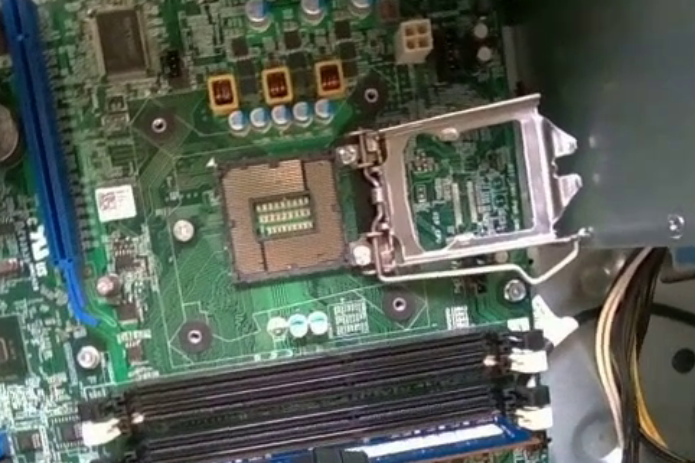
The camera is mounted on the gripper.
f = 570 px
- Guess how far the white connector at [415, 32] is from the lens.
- Depth: 0.187 m.
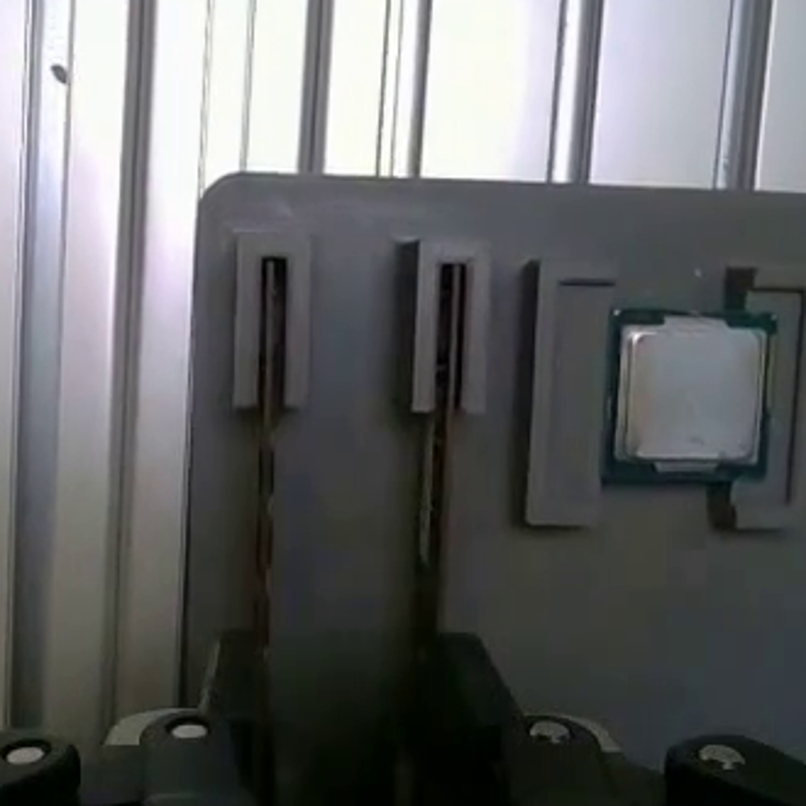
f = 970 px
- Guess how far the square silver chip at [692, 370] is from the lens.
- Depth: 0.206 m.
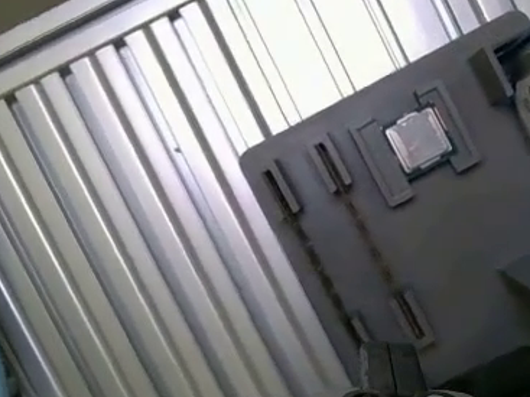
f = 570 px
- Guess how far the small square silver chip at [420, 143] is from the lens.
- Depth: 0.351 m.
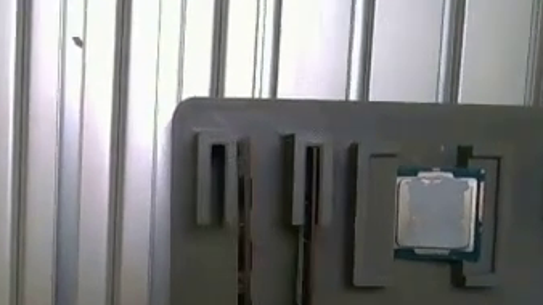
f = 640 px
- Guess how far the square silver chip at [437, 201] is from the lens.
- Depth: 0.249 m.
